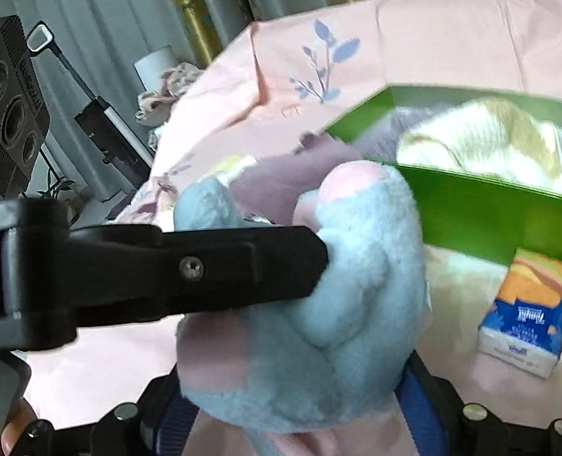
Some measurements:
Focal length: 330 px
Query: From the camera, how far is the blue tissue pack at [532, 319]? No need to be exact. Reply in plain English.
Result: Looking through the camera, the blue tissue pack at [532, 319] is about 131 millimeters away.
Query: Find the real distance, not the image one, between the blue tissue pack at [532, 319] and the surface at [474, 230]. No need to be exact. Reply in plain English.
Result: The 3D distance between the blue tissue pack at [532, 319] and the surface at [474, 230] comes to 80 millimeters.
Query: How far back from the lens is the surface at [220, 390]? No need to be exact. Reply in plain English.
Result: The range from the camera to the surface at [220, 390] is 66 millimeters.
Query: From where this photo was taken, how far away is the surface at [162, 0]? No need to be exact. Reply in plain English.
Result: Seen from the camera, the surface at [162, 0] lies at a depth of 1050 millimeters.
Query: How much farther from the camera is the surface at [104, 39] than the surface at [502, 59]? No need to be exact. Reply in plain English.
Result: Subtracting the depth of the surface at [502, 59] from that of the surface at [104, 39] gives 844 millimeters.
